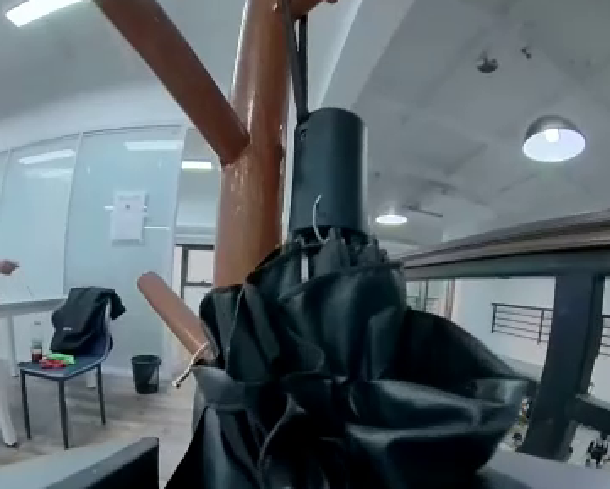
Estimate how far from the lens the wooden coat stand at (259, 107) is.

0.12 m or so.

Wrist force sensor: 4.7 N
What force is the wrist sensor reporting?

The wrist sensor is reporting a force of 4.7 N.

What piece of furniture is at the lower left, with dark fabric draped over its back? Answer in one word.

Chair

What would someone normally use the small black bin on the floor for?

Holding rubbish

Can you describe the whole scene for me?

A folded black umbrella hangs close to the camera from a brown wooden stand with angled pegs. Behind it is a bright indoor room with frosted glass panels, a chair with dark fabric draped over it and a small bin on the floor. On the right there are dark railings, and round lamps hang from the pale ceiling.

